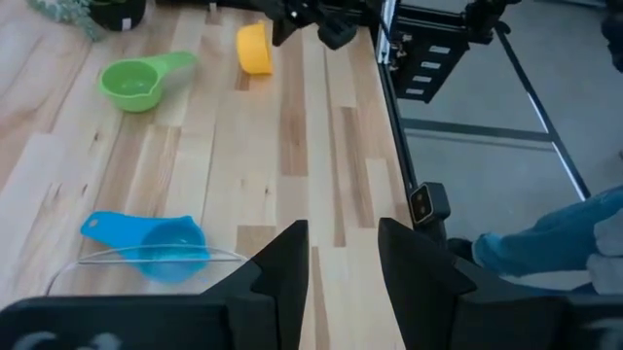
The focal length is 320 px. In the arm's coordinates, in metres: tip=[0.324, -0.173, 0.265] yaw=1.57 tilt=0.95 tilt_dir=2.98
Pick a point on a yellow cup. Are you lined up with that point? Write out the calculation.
Yellow cup: pixel (251, 43)
Where the gripper would land if lowered vertically: (270, 334)
Gap right in the image: about -0.065 m
Gap up in the image: about 0.385 m
Image right, in the arm's axes = (cos(yaw), sin(yaw)) = (cos(1.57), sin(1.57)) = (0.001, 1.000)
Image up, in the arm's axes = (-sin(yaw), cos(yaw)) = (-1.000, 0.001)
Move = gap right * image right + gap up * image up = -0.065 * (0.001, 1.000) + 0.385 * (-1.000, 0.001) = (-0.385, -0.065) m
Goal = tip + move = (0.324, -0.173) + (-0.385, -0.065) = (-0.061, -0.238) m
Distance to move = sqrt((-0.385)^2 + (-0.065)^2) = 0.390 m
Lined up (within 0.02 m)? 0.390 >= 0.02, so no
